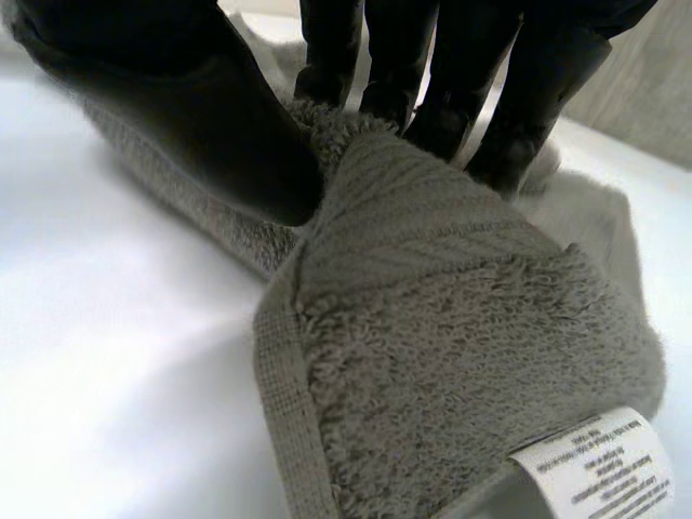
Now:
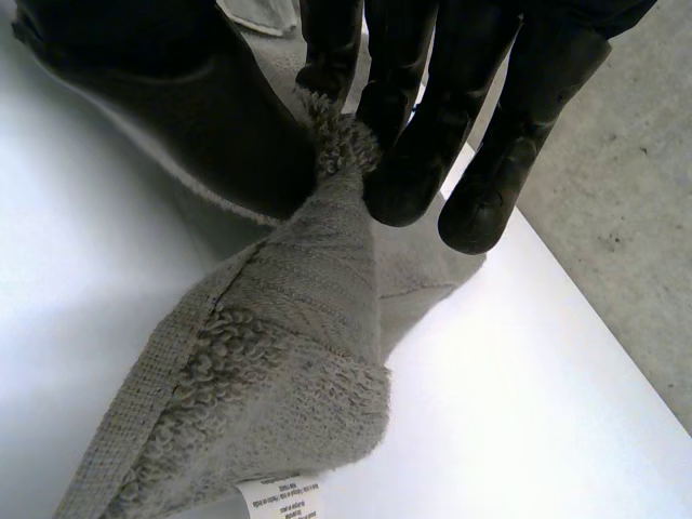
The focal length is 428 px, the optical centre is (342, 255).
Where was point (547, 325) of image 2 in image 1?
out of view
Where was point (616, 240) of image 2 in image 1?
out of view
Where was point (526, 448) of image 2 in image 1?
out of view
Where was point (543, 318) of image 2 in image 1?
out of view
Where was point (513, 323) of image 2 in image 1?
out of view
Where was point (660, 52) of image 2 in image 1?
out of view
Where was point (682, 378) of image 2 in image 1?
out of view
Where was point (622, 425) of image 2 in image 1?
out of view
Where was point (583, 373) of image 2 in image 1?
out of view
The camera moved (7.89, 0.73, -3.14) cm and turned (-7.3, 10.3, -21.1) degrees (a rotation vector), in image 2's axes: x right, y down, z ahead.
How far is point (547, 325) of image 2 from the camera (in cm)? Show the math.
In image 1: out of view, so can't triangulate
Depth by eye: about 47.1 cm
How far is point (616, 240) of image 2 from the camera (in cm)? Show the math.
In image 1: out of view, so can't triangulate
Depth by eye: about 56.7 cm
